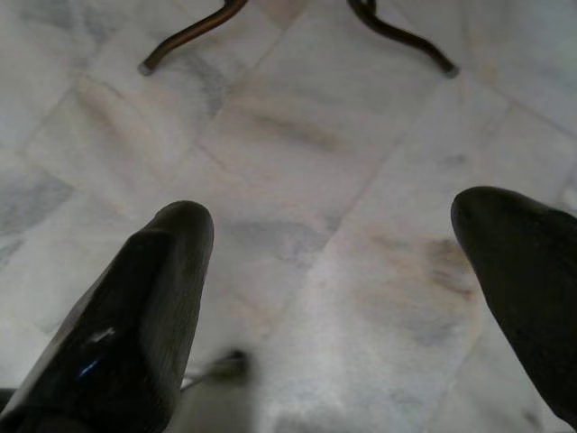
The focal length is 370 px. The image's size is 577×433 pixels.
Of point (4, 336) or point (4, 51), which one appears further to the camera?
point (4, 51)

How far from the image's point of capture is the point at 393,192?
70.1 centimetres

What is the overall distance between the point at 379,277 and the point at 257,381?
280 millimetres

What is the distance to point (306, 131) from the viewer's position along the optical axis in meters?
0.729

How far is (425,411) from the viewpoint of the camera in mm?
617

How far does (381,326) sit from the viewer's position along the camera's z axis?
2.111 feet

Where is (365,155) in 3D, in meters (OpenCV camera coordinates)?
(0.152, -0.118, 0.719)

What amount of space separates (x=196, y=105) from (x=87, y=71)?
25.8 centimetres

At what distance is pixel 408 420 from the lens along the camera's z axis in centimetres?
61.3

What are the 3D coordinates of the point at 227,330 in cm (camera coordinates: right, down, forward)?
(-10.7, 20.2, 63.7)

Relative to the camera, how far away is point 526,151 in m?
0.776

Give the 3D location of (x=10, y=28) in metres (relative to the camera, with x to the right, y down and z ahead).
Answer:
(-0.625, -0.420, 0.814)

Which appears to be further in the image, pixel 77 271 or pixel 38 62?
pixel 38 62

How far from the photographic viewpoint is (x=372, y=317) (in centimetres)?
64.6

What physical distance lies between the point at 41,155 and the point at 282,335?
1.871ft

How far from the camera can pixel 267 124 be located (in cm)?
72.8

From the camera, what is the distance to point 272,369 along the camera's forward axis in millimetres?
624

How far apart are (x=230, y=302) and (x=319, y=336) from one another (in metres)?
0.168

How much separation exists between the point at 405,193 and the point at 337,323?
278mm

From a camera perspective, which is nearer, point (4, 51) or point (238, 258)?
point (238, 258)

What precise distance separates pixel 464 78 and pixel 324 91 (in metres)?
0.327
